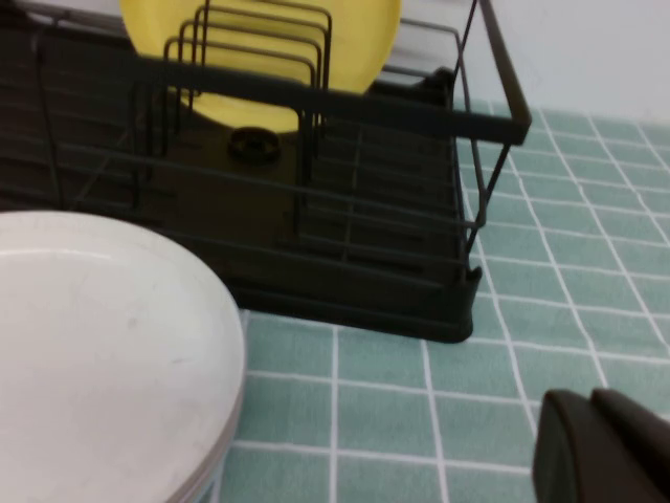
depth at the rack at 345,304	343 millimetres
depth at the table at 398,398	312 millimetres
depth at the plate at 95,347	283 millimetres
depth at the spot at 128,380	271 millimetres
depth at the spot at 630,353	364 millimetres
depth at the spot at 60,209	351 millimetres
